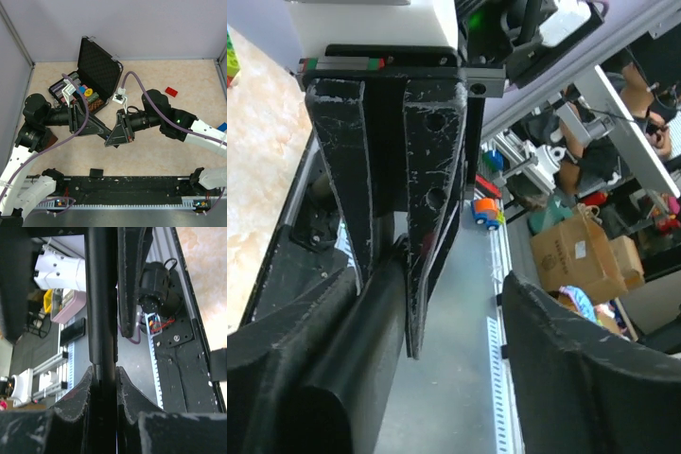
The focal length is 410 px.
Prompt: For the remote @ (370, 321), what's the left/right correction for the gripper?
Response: 16 millimetres to the left, approximately.

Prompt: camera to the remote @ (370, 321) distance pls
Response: The depth is 119 millimetres.

